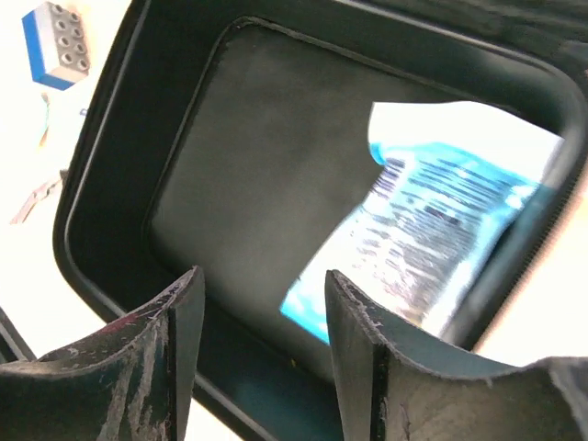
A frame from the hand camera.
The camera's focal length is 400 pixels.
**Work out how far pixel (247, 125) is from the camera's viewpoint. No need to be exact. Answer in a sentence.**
It's 294 millimeters away.

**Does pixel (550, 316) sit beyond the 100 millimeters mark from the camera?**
Yes.

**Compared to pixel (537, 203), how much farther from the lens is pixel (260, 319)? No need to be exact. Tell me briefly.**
113 millimeters.

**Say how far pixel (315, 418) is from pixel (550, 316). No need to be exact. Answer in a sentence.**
They're about 147 millimeters apart.

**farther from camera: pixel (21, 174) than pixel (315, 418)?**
Yes.

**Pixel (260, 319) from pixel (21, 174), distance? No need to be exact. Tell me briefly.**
Best guess: 315 millimeters.

